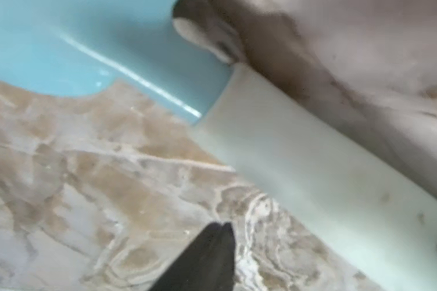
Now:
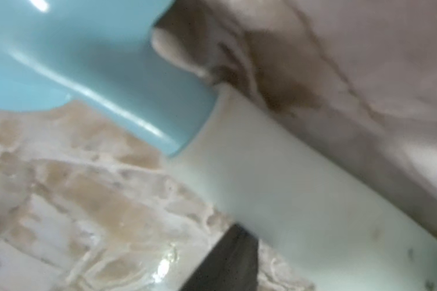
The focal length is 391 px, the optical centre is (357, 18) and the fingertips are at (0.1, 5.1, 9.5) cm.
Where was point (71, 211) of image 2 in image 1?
[97, 199]
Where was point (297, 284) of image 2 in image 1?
[301, 272]
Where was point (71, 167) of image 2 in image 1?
[98, 158]
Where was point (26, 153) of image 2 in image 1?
[59, 145]
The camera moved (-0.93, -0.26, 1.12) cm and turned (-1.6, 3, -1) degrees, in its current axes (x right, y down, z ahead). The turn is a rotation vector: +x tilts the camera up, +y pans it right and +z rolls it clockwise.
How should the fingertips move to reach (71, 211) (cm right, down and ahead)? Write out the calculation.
Match in image 1: (97, 199)
Lens distortion: small
Without the rotation = (97, 199) rotated by (1.6, -3, 1) degrees = (67, 188)
Parallax in y = 188 − 211 = -23 px
Pixels from centre = 188 − 18 = 170 px
Depth = (focal length × move down − pixels from centre × move ahead) ÷ parallax = (391 × (-0.26) − 170 × 1.12) ÷ (-23) = (-101.66 − 190.4) ÷ (-23) = -292.06 ÷ (-23) = 12.7 cm
Right of the camera ≈ -9.3 cm
Down from the camera ≈ 5.8 cm
Offset = (right, down, depth) − fingertips = (-9.3, 5.8, 12.7) − (0.1, 5.1, 9.5) = (-9.4, 0.7, 3.2) cm
Between the fingers? no
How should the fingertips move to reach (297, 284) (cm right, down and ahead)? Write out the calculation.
Match in image 1: (301, 272)
Lens distortion: small
Without the rotation = (301, 272) rotated by (1.6, -3, 1) degrees = (277, 258)
Parallax in y = 258 − 284 = -26 px
Pixels from centre = 258 − 18 = 240 px
Depth = (focal length × move down − pixels from centre × move ahead) ÷ parallax = (391 × (-0.26) − 240 × 1.12) ÷ (-26) = (-101.66 − 268.8) ÷ (-26) = -370.46 ÷ (-26) = 14.2 cm
Right of the camera ≈ -2.2 cm
Down from the camera ≈ 9.0 cm
Offset = (right, down, depth) − fingertips = (-2.2, 9.0, 14.2) − (0.1, 5.1, 9.5) = (-2.3, 3.9, 4.7) cm
Between the fingers? no
